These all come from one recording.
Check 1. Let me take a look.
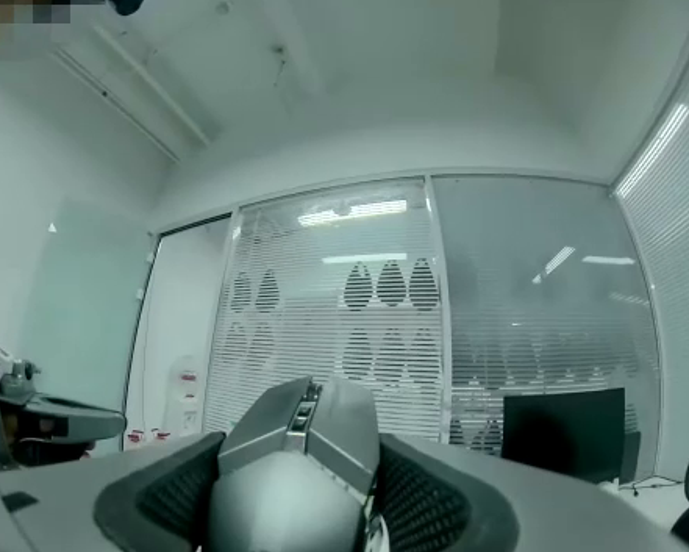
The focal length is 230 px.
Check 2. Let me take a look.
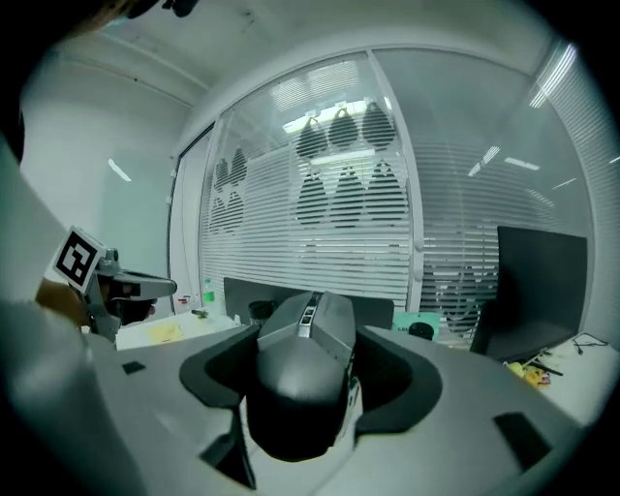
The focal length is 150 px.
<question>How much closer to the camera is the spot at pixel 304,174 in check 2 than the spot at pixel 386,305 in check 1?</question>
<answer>0.51 m.</answer>
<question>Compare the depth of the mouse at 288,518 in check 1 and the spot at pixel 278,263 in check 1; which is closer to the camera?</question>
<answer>The mouse at 288,518 in check 1.</answer>
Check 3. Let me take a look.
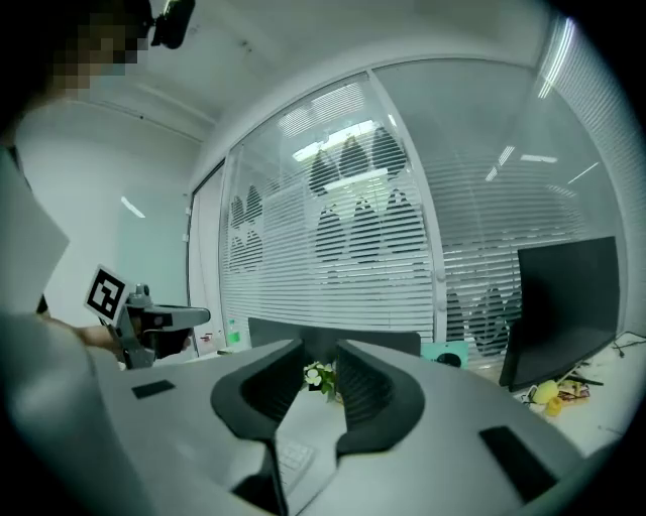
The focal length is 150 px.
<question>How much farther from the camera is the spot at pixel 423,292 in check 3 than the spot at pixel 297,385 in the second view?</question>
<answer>0.38 m.</answer>
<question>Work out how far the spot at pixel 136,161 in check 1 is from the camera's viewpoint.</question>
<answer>About 1.56 m.</answer>
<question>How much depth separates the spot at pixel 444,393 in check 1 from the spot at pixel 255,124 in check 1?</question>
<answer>About 1.04 m.</answer>
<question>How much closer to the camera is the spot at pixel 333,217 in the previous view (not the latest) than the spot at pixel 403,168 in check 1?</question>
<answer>0.81 m.</answer>
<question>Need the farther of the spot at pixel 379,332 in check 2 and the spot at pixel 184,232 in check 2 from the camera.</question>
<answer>The spot at pixel 184,232 in check 2.</answer>
